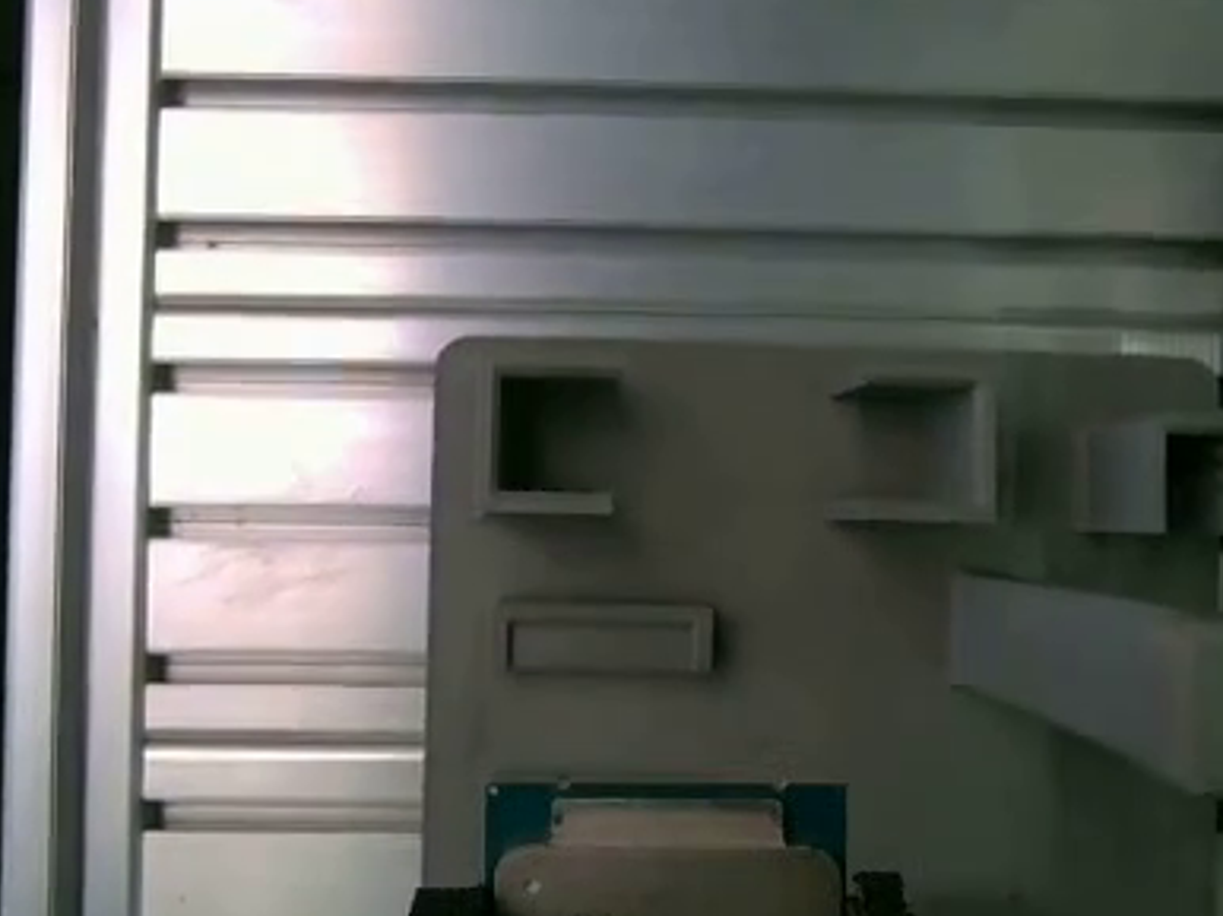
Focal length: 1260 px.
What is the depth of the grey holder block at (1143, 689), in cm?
22.3
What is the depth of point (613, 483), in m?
0.342
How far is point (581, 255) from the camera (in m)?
0.353
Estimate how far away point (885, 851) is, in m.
0.340
